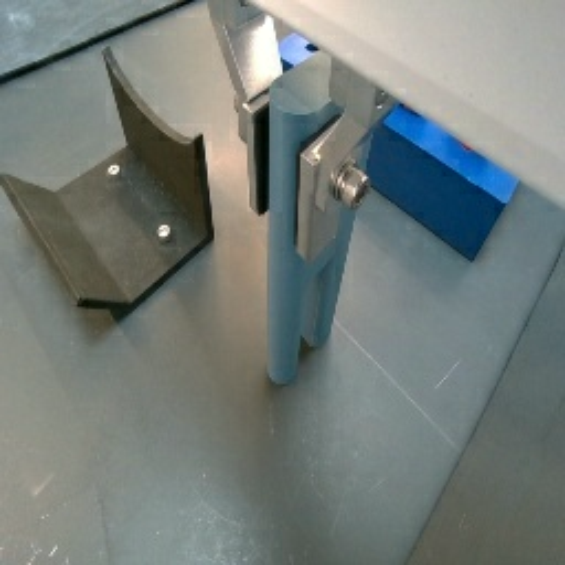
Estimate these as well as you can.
how much behind the point at (281, 310) is the point at (122, 294)
Report lengths in inches. Answer: About 2.4 in.
From this vantage point, how far off is the point at (433, 460) (inches)? Answer: About 8.2 in.
How far is the point at (122, 294) from the point at (433, 460) (inches)? Answer: About 8.7 in.
I need to know: is the point at (73, 546) nearer the camera than the point at (347, 382) is? Answer: Yes.
Say which is nearer to the lens: the point at (318, 349) or the point at (199, 84). Answer: The point at (318, 349).
distance from the point at (347, 382) to the point at (199, 84) (inches)? Answer: About 11.7 in.
